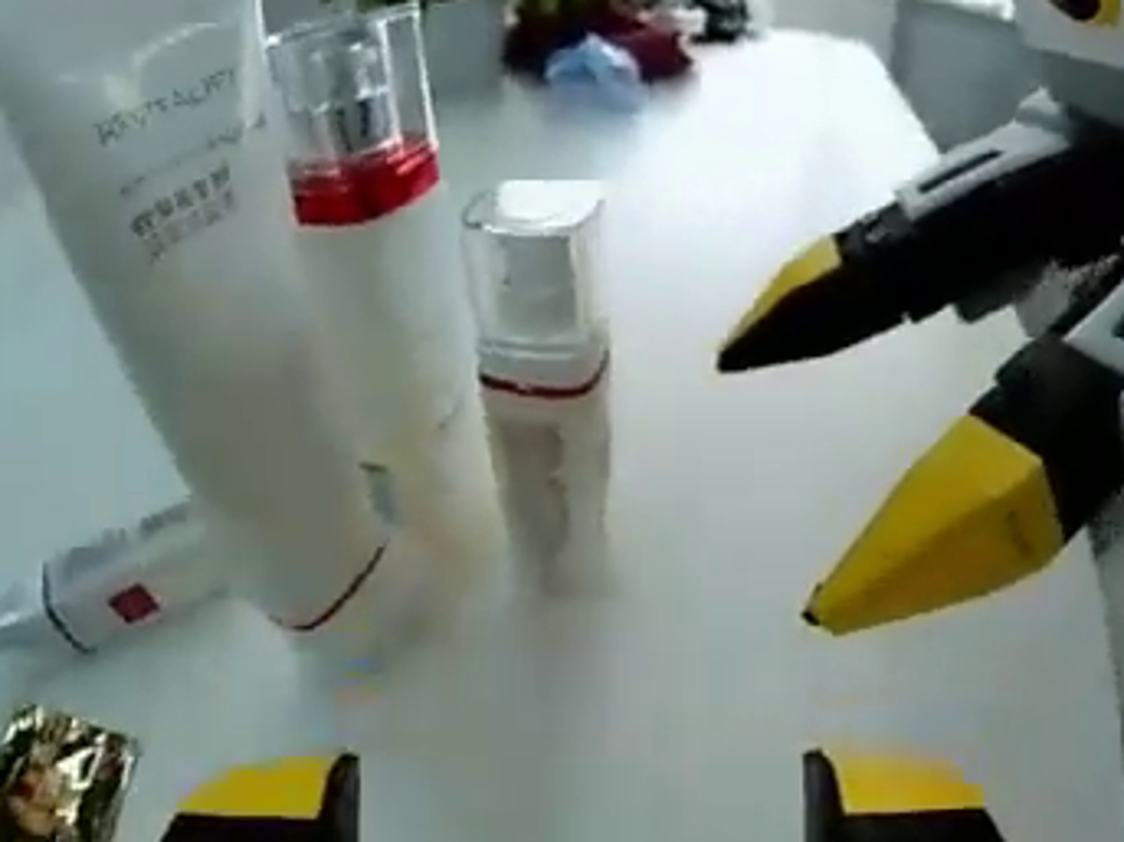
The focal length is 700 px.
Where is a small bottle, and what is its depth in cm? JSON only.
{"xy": [532, 230], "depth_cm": 13.7}
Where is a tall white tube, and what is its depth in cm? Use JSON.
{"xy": [132, 83], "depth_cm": 8.4}
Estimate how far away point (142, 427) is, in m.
0.290
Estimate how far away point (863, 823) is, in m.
0.080
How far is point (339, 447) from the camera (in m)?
0.158
